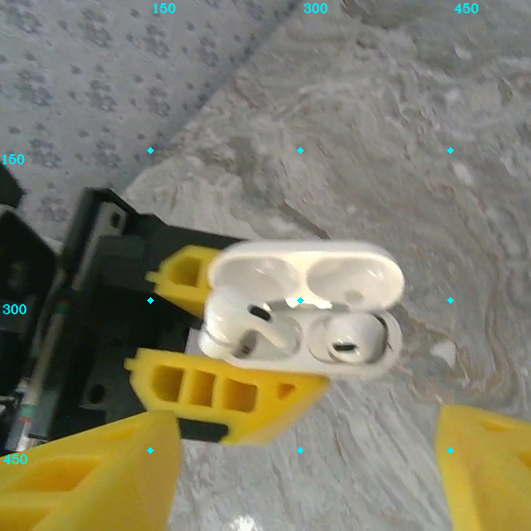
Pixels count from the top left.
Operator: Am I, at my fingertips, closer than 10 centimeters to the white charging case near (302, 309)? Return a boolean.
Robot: True
